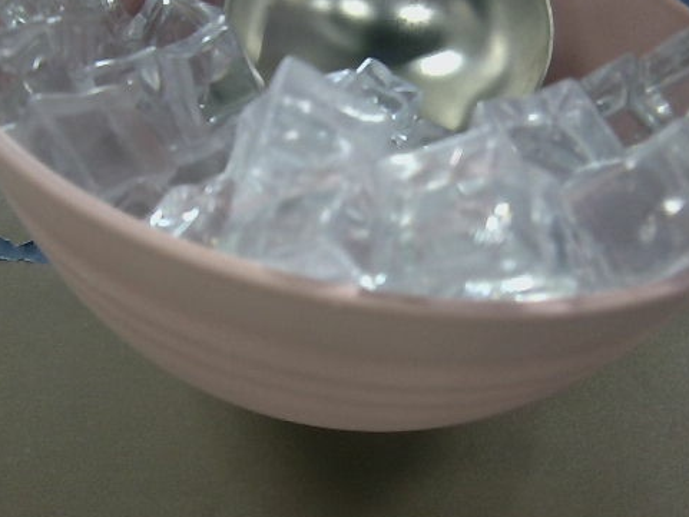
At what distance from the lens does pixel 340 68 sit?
21.7 centimetres

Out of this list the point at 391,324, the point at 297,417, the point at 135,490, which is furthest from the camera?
the point at 135,490

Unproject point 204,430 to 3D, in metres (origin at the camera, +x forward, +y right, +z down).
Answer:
(0.214, -0.046, 0.056)

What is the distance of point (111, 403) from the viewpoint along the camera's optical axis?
0.708 feet

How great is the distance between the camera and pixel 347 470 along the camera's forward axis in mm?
211

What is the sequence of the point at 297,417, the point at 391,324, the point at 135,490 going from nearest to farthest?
the point at 391,324, the point at 297,417, the point at 135,490

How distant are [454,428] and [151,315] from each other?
13.1 centimetres

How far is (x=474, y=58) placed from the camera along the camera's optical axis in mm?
216

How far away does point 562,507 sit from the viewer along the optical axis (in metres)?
0.212

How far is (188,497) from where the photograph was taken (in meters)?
0.203

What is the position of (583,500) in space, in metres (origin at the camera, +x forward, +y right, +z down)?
(0.214, 0.076, 0.077)

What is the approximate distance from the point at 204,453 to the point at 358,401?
0.329 ft

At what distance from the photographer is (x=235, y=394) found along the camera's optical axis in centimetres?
13.9

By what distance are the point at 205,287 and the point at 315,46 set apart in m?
0.134

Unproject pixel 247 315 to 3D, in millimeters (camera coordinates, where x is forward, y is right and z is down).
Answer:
(110, -16, 9)

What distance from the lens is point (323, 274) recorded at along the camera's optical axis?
154 millimetres

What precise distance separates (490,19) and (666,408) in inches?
5.68

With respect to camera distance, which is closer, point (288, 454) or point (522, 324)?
point (522, 324)

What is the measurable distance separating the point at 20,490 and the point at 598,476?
18.2 centimetres

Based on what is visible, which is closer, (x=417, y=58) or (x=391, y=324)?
(x=391, y=324)

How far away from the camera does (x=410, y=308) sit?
0.339 ft

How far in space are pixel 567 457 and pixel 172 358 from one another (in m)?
0.144

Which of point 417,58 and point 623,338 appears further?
point 417,58
